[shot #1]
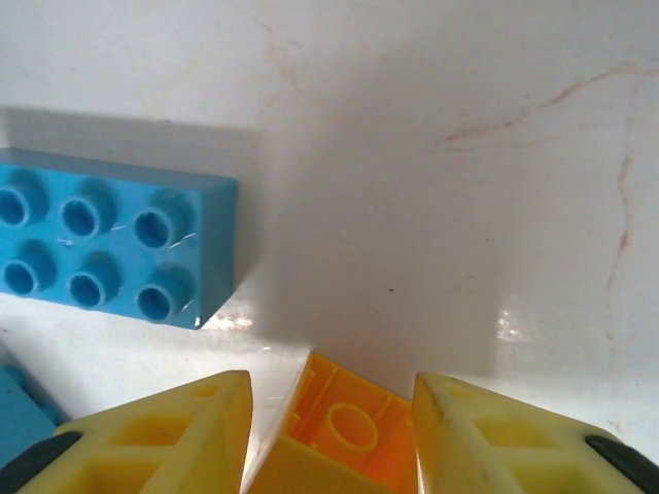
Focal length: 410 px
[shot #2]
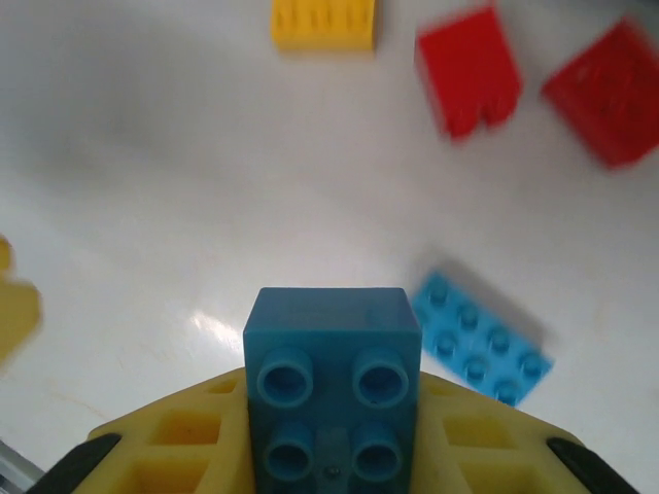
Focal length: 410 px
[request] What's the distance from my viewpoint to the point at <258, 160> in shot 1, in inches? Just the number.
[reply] 3.7
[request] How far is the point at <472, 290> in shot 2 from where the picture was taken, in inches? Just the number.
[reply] 7.6
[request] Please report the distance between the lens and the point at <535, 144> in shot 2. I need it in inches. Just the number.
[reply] 7.3
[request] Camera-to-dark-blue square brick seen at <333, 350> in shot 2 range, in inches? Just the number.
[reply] 2.8
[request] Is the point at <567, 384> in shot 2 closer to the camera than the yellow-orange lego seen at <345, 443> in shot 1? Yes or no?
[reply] no
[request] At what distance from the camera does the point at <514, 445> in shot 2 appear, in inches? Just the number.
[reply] 2.4
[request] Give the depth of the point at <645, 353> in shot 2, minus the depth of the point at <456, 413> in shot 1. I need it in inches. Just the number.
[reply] 4.3
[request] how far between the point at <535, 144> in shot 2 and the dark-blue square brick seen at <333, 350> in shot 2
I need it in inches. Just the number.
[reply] 6.3
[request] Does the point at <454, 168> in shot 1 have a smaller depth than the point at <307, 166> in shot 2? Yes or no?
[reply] yes
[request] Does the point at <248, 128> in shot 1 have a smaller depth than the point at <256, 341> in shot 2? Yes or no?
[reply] no
